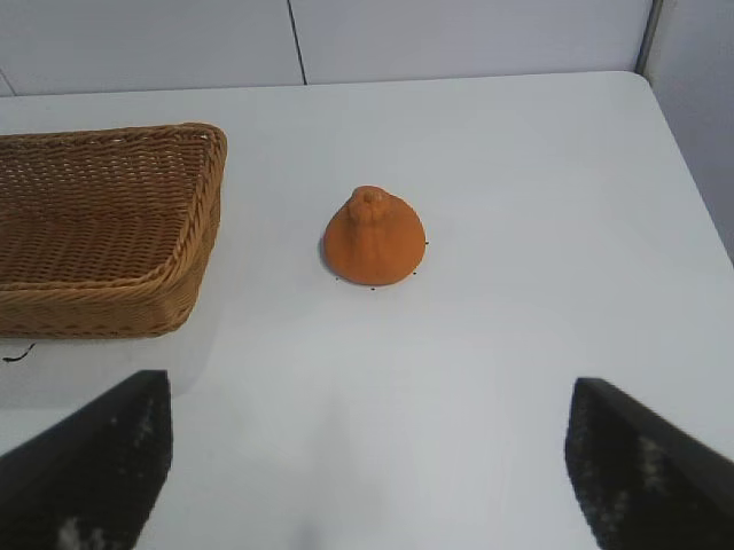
Camera-to-pixel [658, 207] range (mm)?
Answer: around 517 millimeters
1000 millimeters — is pixel [203, 196] closer than that to the camera?
Answer: yes
Pixel [434, 493] is how far from the camera (mm)?
Answer: around 359 millimeters
quick q: pixel [709, 361] under 170 millimeters from the cam?
Answer: no
pixel [444, 251] vs pixel [342, 128], which is further away
Answer: pixel [342, 128]
How far apart, point to point, are pixel [709, 361] and pixel [658, 207] (mm)?
Answer: around 159 millimeters
What distance separates pixel [431, 518] from the camera (mm)?
Answer: around 349 millimeters
